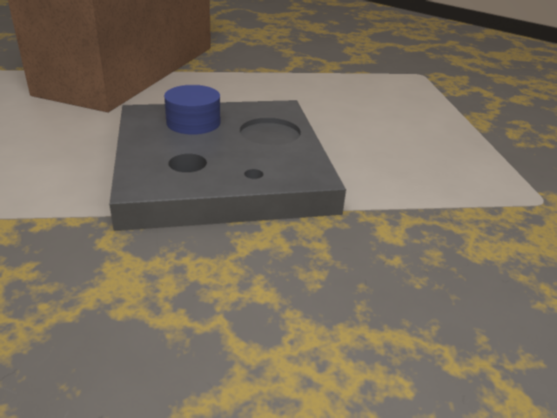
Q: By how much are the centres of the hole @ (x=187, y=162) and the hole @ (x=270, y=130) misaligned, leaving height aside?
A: 8.3 cm
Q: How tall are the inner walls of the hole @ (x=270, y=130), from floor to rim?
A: 0.5 cm
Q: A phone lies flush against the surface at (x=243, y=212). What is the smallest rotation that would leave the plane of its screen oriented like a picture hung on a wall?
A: 0°
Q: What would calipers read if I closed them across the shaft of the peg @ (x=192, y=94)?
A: 4.4 cm
